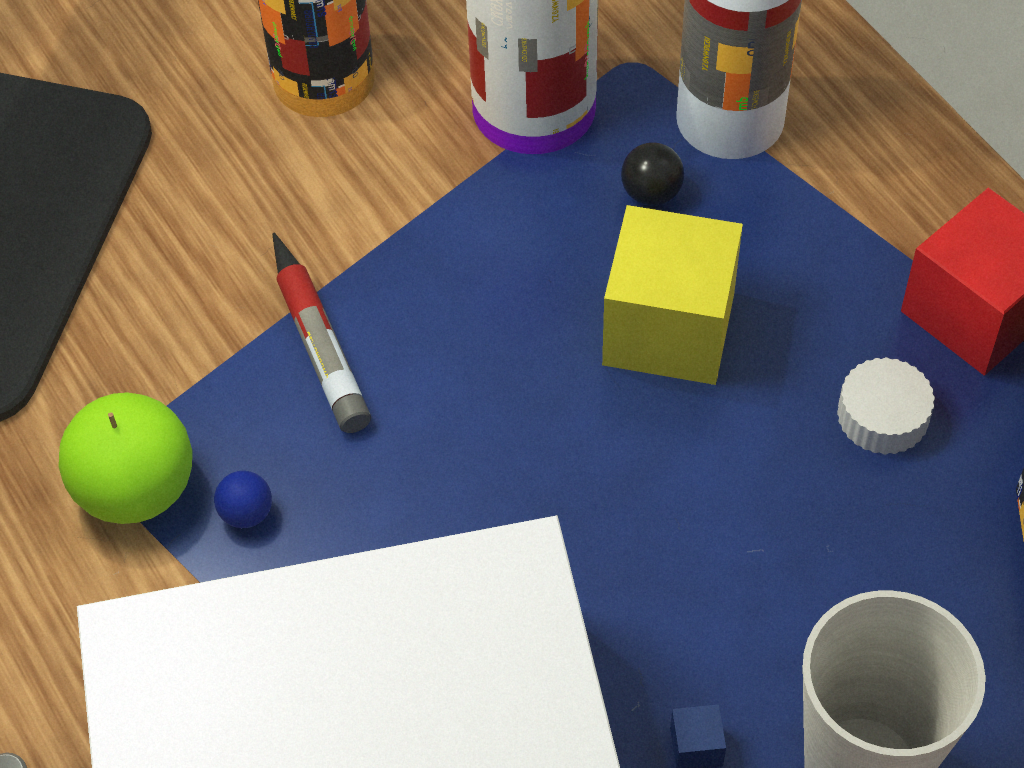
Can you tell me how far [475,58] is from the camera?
42.24 inches

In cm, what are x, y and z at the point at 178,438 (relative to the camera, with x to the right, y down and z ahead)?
(-15.9, 2.6, 96.3)

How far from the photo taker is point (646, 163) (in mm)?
1064

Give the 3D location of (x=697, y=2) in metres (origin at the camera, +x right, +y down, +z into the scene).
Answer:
(0.094, -0.194, 1.024)

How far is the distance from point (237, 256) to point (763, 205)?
0.931 feet

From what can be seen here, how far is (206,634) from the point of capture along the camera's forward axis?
0.857 meters

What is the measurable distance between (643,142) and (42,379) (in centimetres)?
34.9

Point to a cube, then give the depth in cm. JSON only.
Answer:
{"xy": [972, 282], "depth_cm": 98.9}

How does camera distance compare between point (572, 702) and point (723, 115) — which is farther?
point (723, 115)

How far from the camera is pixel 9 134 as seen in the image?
3.657 ft

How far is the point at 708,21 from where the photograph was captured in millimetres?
1026

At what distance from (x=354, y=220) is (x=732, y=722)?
1.141ft

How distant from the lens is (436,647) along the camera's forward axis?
0.852m

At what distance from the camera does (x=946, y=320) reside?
102.0cm

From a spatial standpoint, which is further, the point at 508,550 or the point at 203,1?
the point at 203,1

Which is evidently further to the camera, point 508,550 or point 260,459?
point 260,459

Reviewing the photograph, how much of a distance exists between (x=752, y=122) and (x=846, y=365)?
0.482 ft

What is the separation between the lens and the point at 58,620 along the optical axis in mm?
961
